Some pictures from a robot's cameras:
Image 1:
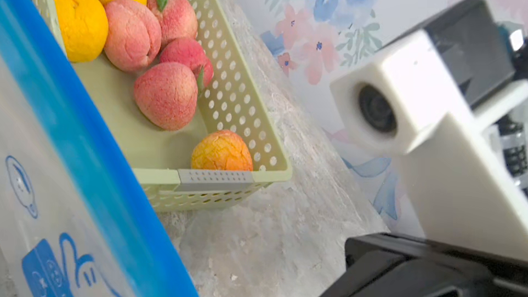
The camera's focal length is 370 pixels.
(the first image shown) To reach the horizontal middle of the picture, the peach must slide right.
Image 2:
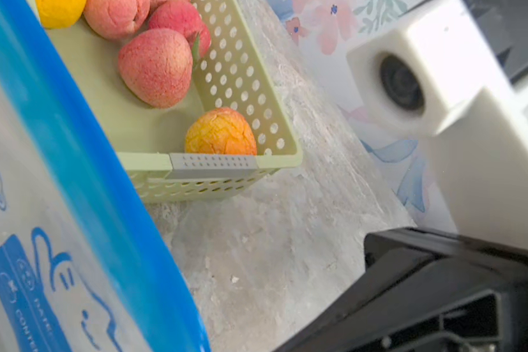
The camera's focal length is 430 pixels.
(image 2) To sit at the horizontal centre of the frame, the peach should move right.
